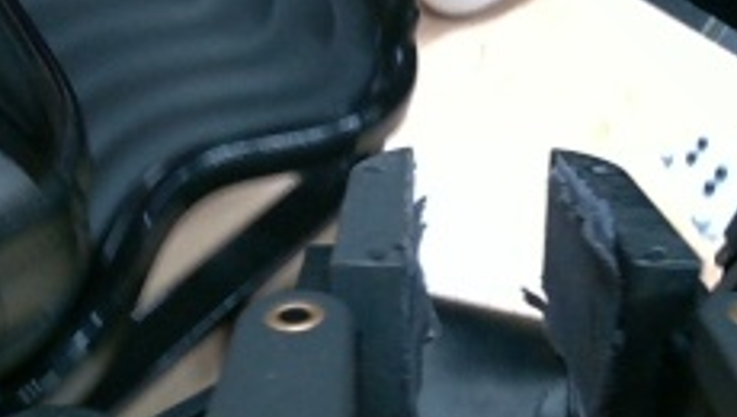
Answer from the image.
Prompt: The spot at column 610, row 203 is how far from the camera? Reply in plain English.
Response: Seen from the camera, the spot at column 610, row 203 lies at a depth of 90 mm.

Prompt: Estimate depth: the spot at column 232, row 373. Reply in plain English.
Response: The range from the camera to the spot at column 232, row 373 is 67 mm.

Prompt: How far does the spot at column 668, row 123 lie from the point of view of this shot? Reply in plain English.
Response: The spot at column 668, row 123 sits 481 mm from the camera.

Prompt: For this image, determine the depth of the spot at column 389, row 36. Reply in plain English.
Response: From the viewpoint of this photo, the spot at column 389, row 36 is 320 mm away.

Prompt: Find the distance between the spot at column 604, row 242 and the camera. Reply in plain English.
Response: The spot at column 604, row 242 lies at roughly 86 mm from the camera.

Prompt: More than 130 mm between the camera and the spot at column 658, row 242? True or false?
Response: false

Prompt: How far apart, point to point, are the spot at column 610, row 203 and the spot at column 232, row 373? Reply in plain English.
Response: A string stretched from the spot at column 610, row 203 to the spot at column 232, row 373 would measure 53 mm.

